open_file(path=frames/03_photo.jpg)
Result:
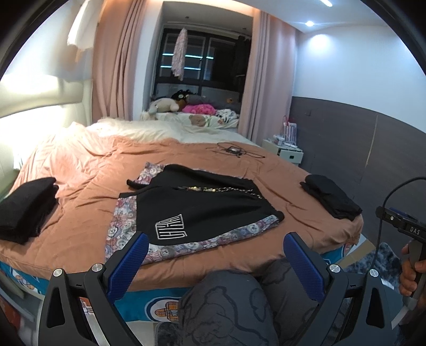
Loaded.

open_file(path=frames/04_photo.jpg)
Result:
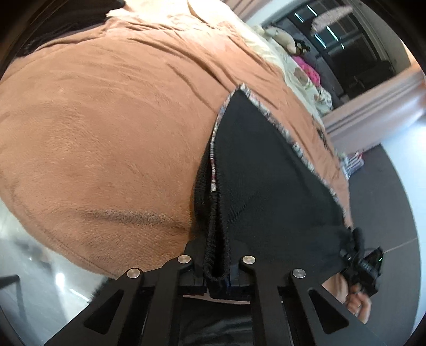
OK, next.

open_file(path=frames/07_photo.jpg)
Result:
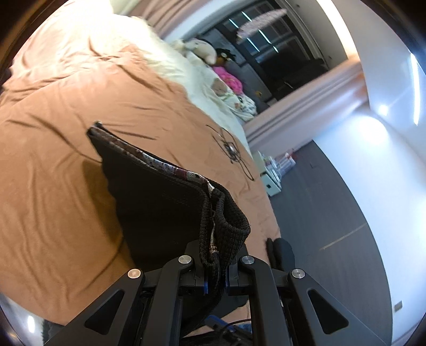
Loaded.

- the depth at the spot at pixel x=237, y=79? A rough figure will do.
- 1529 millimetres
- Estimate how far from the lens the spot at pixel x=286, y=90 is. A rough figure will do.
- 1944 millimetres
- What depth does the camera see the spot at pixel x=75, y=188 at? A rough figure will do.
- 207 millimetres
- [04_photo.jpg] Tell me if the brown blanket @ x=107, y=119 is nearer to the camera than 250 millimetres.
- Yes
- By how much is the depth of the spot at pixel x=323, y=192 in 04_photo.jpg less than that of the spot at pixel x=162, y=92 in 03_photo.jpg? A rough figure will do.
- 1924 millimetres
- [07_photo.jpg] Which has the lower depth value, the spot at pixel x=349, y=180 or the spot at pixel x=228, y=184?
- The spot at pixel x=228, y=184
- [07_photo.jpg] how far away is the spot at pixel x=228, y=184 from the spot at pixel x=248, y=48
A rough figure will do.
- 2222 millimetres
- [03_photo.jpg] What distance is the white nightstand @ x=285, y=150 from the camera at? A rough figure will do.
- 1715 millimetres
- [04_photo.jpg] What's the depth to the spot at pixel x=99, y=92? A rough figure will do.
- 106 millimetres
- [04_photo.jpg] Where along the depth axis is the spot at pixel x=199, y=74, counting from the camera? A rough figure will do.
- 223 millimetres
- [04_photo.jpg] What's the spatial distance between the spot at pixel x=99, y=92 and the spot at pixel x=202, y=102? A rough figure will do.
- 129 millimetres
